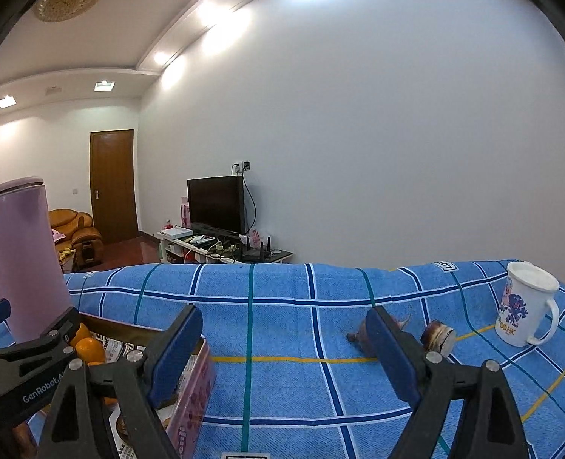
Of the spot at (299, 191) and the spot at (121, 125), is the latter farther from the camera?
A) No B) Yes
B
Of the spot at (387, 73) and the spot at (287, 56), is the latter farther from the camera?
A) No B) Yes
B
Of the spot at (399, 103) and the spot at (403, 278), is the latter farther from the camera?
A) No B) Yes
A
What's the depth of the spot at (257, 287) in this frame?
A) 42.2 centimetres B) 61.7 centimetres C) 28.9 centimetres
C
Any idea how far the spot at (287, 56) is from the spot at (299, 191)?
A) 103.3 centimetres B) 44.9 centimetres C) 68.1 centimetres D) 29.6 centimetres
A
